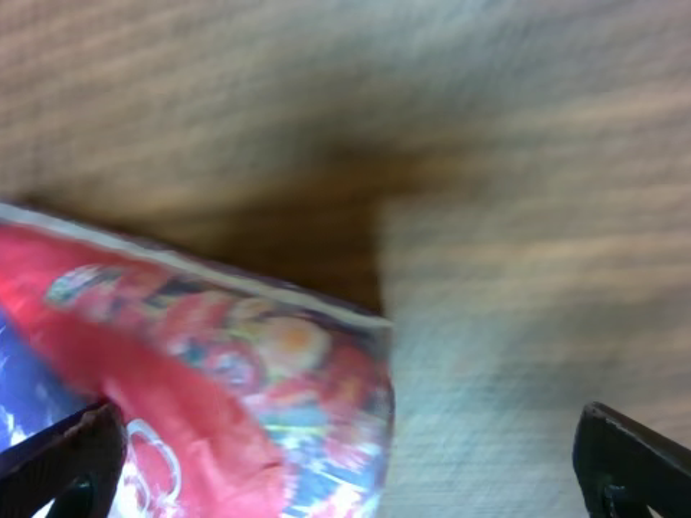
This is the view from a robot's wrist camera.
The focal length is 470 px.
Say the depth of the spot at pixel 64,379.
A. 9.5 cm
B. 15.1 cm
A. 9.5 cm
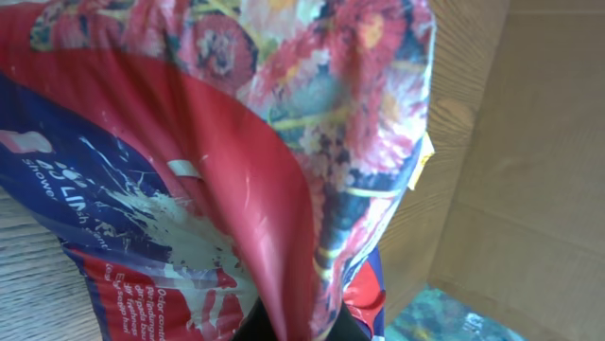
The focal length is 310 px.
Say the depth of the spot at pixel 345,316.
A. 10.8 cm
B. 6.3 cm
B. 6.3 cm
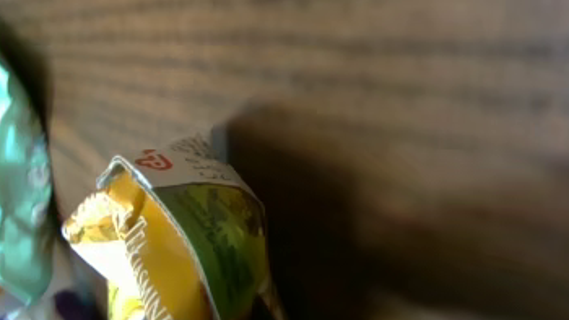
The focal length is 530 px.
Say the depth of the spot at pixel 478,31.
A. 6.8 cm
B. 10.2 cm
A. 6.8 cm
